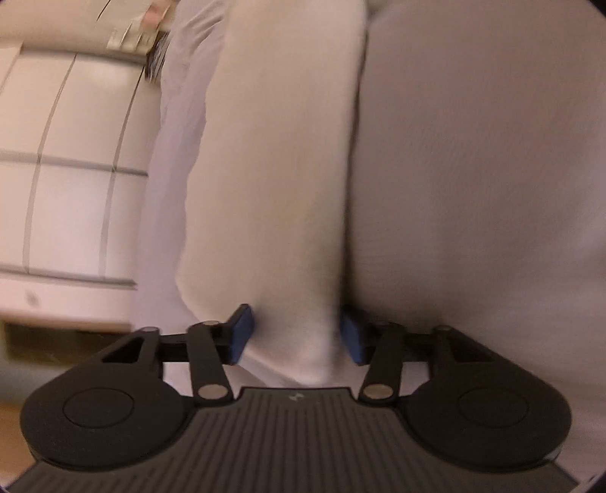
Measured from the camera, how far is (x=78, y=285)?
139.5 centimetres

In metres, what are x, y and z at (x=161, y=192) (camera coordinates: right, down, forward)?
(-0.232, -0.087, 0.430)

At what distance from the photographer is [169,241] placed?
14.37 inches

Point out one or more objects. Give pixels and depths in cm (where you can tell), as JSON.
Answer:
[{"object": "pale cream garment", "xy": [288, 159]}, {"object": "pale tiled floor", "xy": [68, 171], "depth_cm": 135.8}]

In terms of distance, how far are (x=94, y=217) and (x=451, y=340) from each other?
2004 millimetres

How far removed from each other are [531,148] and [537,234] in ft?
0.102

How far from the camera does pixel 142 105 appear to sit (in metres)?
1.599

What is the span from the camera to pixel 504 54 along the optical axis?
0.237 feet

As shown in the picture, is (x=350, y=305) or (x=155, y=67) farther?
(x=155, y=67)

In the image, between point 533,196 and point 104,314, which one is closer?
point 533,196

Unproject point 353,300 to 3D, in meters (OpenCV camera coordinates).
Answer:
(0.027, 0.028, 0.137)

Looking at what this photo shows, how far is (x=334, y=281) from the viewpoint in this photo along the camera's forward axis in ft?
0.451

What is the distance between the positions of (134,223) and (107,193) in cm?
28.6

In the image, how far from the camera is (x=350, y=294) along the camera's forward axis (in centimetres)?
13.8

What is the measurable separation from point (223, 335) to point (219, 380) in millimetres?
39

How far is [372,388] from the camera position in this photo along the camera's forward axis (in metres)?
0.062

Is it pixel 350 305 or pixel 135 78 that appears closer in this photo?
pixel 350 305

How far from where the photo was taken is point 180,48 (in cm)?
60.0
